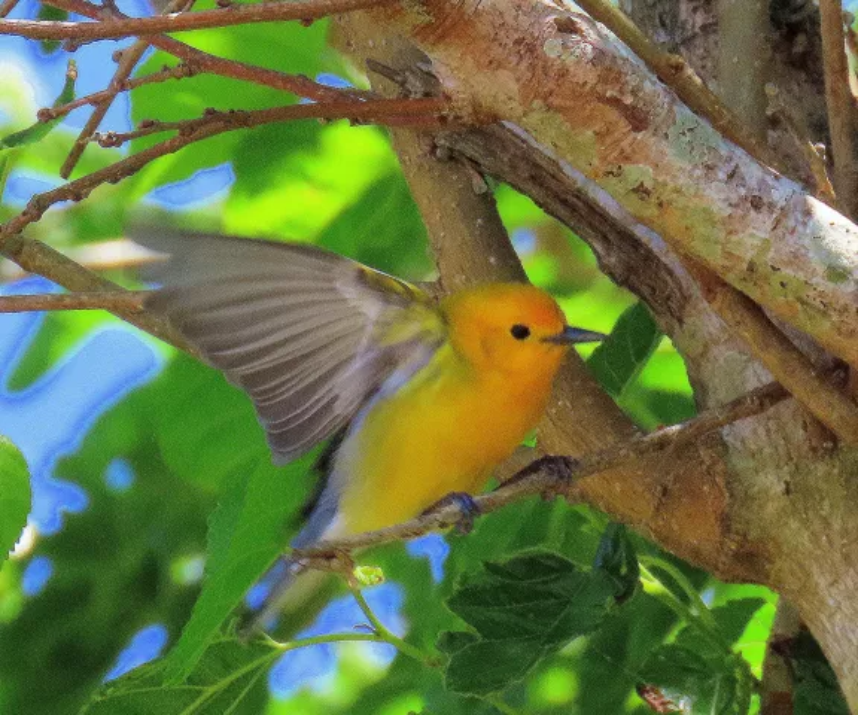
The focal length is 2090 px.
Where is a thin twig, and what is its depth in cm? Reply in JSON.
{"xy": [553, 481], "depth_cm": 39.3}
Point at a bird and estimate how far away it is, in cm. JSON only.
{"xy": [364, 370], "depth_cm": 45.1}
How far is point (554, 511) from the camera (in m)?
0.50
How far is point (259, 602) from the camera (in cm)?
48.7
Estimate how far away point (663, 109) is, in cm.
35.0
